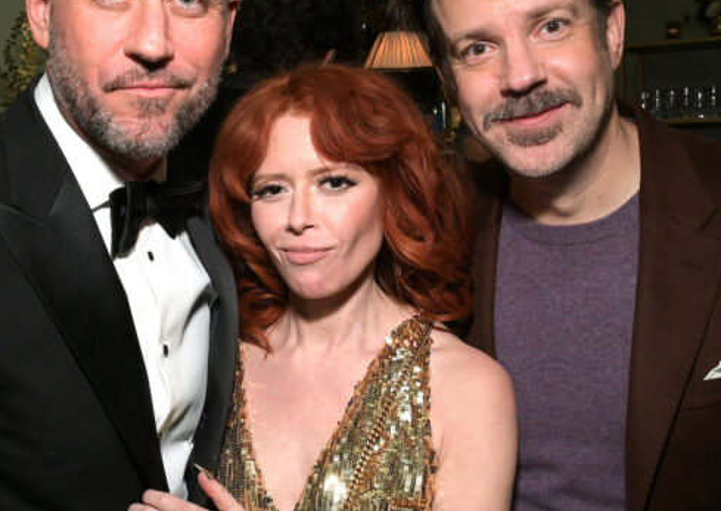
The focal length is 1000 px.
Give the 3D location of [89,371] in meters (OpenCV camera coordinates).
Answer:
(-0.32, 0.14, 1.17)

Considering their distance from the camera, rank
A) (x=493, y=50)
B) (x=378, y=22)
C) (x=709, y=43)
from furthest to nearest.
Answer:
(x=709, y=43)
(x=378, y=22)
(x=493, y=50)

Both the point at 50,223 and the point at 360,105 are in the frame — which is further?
the point at 360,105

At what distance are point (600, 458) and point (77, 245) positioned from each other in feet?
2.73

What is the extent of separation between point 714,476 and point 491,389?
1.24ft

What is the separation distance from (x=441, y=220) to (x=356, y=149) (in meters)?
0.19

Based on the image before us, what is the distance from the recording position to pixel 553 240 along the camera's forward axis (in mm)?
1640

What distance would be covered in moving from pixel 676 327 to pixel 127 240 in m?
0.79

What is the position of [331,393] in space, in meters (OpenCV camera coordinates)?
(-0.04, 0.20, 1.44)

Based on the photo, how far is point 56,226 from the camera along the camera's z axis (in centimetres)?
119

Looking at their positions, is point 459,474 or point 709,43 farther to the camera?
point 709,43

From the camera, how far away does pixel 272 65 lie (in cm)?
248

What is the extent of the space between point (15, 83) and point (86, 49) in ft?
4.68

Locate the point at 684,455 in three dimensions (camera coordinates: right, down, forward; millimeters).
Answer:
(462, 290, 1489)

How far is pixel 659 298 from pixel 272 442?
60 cm

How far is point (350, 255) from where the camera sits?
55.5 inches

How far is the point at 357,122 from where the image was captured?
4.58 feet

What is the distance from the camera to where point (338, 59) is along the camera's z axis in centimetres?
264

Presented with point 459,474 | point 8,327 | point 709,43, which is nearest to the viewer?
point 8,327

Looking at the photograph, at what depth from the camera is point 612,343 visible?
1547 mm

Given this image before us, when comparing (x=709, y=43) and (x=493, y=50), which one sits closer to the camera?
(x=493, y=50)

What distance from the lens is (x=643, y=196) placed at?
62.8 inches

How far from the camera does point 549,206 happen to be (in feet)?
5.44
